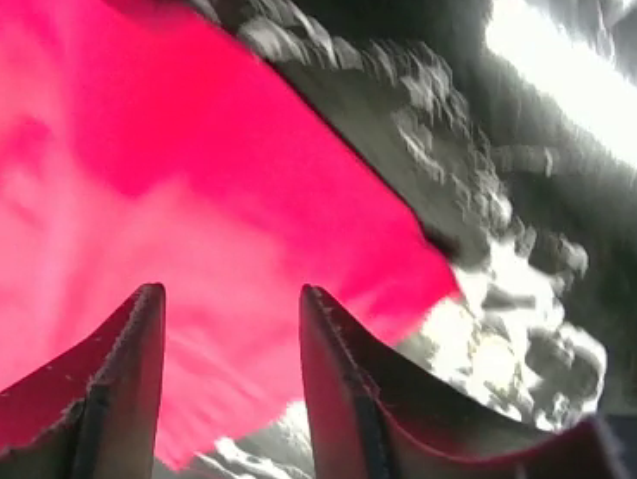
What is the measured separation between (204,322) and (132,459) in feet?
0.50

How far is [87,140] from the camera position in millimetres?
229

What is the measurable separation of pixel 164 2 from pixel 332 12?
0.05m

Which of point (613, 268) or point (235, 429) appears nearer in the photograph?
point (613, 268)

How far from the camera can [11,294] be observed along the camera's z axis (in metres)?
0.26

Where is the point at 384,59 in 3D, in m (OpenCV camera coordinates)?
(0.019, -0.054, 0.205)

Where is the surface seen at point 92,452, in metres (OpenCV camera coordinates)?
(-0.026, 0.025, 0.076)

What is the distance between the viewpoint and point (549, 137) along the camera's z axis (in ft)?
0.68

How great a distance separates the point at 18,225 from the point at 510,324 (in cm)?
18.4

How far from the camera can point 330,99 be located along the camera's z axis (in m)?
0.21

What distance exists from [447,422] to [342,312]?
2.00 inches

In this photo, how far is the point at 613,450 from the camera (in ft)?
0.12

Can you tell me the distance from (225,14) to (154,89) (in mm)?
34

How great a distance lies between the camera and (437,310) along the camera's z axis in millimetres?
240

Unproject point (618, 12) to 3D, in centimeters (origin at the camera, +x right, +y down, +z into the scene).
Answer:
(8.1, -6.2, 19.1)

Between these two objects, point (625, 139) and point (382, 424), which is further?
point (625, 139)

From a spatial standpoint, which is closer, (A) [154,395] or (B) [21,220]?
(A) [154,395]

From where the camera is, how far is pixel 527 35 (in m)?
0.20

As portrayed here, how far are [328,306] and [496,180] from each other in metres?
0.11

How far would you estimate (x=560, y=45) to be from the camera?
0.644 feet

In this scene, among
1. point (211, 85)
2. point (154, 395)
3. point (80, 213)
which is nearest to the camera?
point (154, 395)

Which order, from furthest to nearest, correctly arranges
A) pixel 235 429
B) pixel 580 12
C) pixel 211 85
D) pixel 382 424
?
pixel 235 429
pixel 211 85
pixel 580 12
pixel 382 424

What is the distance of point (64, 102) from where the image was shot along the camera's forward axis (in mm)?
224
